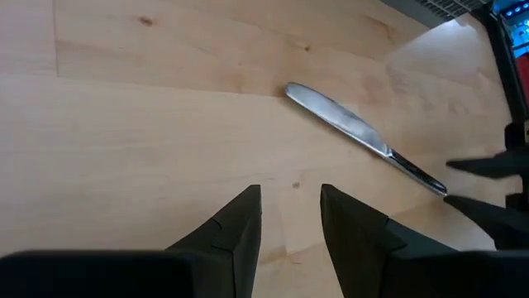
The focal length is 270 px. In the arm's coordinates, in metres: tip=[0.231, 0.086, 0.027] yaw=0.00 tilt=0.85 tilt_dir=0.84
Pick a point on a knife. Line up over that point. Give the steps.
Knife: pixel (315, 102)
Going straight down, the gripper lands at: (245, 202)
Offset right in the image ≈ 0.052 m
Offset up in the image ≈ 0.068 m
Image right, in the arm's axes = (cos(yaw), sin(yaw)) = (cos(0.00), sin(0.00)) = (1.000, 0.000)
Image up, in the arm's axes = (-sin(yaw), cos(yaw)) = (0.000, 1.000)
Move = offset right * image right + offset up * image up = 0.052 * (1.000, 0.000) + 0.068 * (0.000, 1.000) = (0.052, 0.068) m
Goal = tip + move = (0.231, 0.086) + (0.052, 0.068) = (0.283, 0.154) m
Length of the move = sqrt(0.052^2 + 0.068^2) = 0.086 m
Lined up already (within 0.02 m)? 0.086 >= 0.02, so no
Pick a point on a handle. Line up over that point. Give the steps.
Handle: pixel (397, 161)
Going straight down, the gripper lands at: (245, 202)
Offset right in the image ≈ 0.151 m
Offset up in the image ≈ 0.040 m
Image right, in the arm's axes = (cos(yaw), sin(yaw)) = (cos(0.00), sin(0.00)) = (1.000, 0.000)
Image up, in the arm's axes = (-sin(yaw), cos(yaw)) = (0.000, 1.000)
Move = offset right * image right + offset up * image up = 0.151 * (1.000, 0.000) + 0.040 * (0.000, 1.000) = (0.151, 0.040) m
Goal = tip + move = (0.231, 0.086) + (0.151, 0.040) = (0.382, 0.126) m
Length of the move = sqrt(0.151^2 + 0.040^2) = 0.156 m
Lined up already (within 0.02 m)? 0.156 >= 0.02, so no
